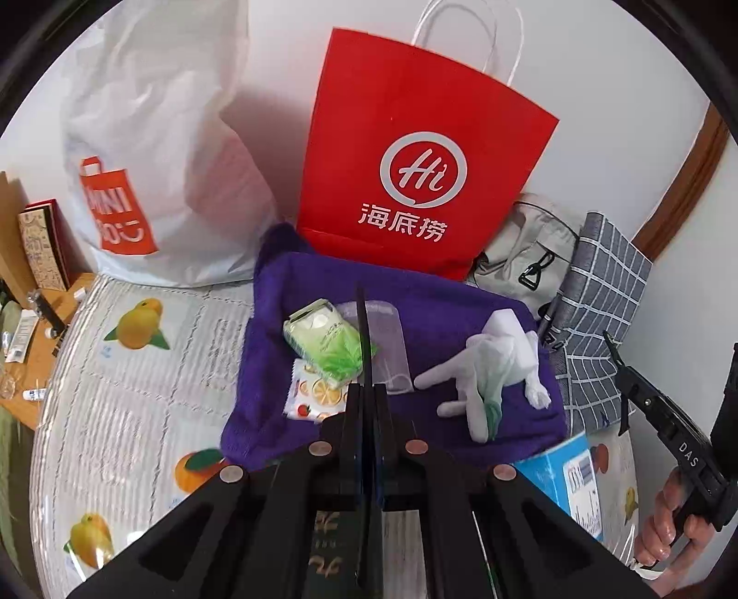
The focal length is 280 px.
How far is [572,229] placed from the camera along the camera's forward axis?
29.4cm

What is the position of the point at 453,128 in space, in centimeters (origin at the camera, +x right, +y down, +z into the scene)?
(7.9, -17.1, 20.3)

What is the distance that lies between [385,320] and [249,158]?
0.221 m

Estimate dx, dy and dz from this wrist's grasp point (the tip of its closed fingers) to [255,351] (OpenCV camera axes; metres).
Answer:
(-0.090, -0.009, 0.092)

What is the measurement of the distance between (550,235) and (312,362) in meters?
0.339

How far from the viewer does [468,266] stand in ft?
1.134

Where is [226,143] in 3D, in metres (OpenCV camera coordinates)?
(-0.111, -0.141, 0.175)

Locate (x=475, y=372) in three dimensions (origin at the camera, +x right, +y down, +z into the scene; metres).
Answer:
(0.107, 0.051, 0.257)

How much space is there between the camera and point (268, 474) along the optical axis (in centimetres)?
6.6

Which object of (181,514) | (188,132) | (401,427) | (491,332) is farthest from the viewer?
(491,332)

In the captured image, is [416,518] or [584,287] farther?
[584,287]

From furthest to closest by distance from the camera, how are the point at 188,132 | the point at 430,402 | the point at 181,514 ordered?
the point at 430,402 → the point at 188,132 → the point at 181,514

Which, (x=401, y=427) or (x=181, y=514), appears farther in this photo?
(x=401, y=427)

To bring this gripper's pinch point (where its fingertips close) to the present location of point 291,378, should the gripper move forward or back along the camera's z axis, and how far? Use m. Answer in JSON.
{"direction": "forward", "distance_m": 0.119}

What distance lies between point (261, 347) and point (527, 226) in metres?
0.341

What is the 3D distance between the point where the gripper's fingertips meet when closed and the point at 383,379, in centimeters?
14.3

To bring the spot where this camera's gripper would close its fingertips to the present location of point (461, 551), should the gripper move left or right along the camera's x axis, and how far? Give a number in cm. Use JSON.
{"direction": "right", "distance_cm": 1.9}

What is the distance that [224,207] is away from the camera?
0.209 m

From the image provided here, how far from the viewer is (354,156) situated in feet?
0.759

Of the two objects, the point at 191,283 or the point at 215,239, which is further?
the point at 191,283

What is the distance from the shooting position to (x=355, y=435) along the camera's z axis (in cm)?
7.9

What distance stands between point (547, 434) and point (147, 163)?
0.439 m

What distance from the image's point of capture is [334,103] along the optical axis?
188mm

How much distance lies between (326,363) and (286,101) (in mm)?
310

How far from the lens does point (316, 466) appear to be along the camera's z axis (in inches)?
2.59

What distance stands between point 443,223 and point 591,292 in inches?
8.95

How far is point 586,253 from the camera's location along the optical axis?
27.5cm
